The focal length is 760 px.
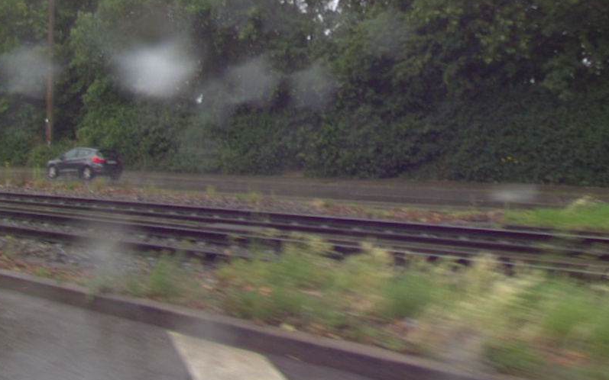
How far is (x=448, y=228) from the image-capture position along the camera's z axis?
12896 millimetres

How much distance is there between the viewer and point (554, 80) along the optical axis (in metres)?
25.9

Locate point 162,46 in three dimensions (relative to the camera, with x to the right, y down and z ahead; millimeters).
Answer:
(-7100, -6948, 37386)

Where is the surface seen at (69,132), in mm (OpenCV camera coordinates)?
(-15159, -3612, 48683)

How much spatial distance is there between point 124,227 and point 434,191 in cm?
1608

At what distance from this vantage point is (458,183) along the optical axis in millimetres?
29665

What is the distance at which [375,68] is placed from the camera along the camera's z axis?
101 feet

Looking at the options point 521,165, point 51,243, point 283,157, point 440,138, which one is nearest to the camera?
point 51,243

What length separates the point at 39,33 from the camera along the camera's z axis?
157 ft

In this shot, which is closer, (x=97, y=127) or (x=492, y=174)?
(x=492, y=174)

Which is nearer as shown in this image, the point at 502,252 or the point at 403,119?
the point at 502,252

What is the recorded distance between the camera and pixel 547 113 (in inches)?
1068

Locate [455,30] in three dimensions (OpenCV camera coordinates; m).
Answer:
(5.42, -5.61, 27.28)

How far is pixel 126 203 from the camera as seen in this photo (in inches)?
724

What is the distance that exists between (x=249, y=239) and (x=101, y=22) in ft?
118

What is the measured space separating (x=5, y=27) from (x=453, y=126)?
113 feet

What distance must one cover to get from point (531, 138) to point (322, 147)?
9238 millimetres

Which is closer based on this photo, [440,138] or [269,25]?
[440,138]

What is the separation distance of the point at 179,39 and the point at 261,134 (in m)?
6.01

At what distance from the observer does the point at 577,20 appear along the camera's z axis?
1032 inches

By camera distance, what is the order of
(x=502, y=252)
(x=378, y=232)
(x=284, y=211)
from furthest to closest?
1. (x=284, y=211)
2. (x=378, y=232)
3. (x=502, y=252)

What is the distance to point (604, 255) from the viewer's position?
10538mm

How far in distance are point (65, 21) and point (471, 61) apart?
103 feet
